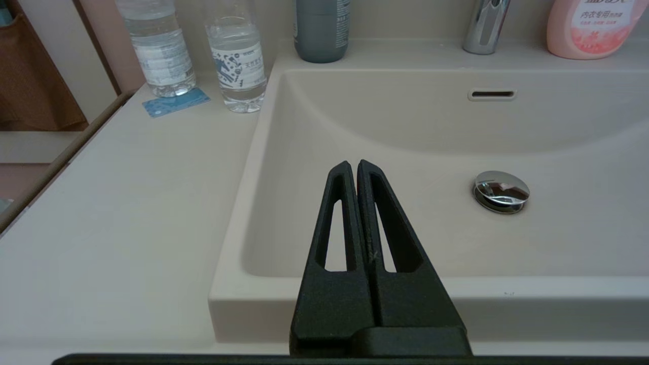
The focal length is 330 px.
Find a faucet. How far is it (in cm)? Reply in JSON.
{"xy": [485, 43], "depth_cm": 45.3}
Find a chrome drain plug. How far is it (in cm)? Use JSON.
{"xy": [501, 191], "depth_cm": 40.9}
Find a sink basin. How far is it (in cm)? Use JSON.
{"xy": [541, 267], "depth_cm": 33.9}
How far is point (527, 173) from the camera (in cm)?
44.4
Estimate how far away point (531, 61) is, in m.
0.447
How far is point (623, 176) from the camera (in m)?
0.415
